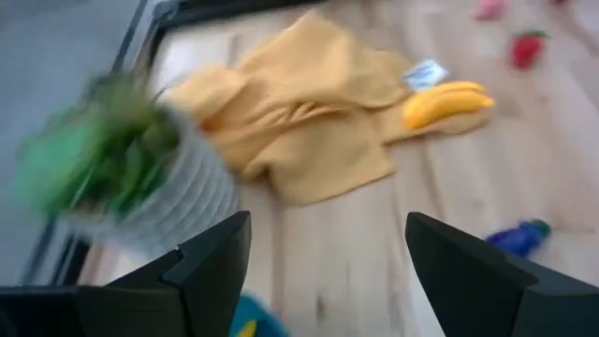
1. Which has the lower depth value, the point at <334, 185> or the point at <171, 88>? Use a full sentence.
Comparing the point at <334, 185> with the point at <171, 88>, the nearer to the camera is the point at <334, 185>.
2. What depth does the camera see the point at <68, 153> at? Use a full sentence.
In camera coordinates, the point at <68, 153> has a depth of 0.218 m.
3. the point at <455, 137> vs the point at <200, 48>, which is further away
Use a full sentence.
Checking the point at <455, 137> against the point at <200, 48>, the farther from the camera turns out to be the point at <200, 48>.
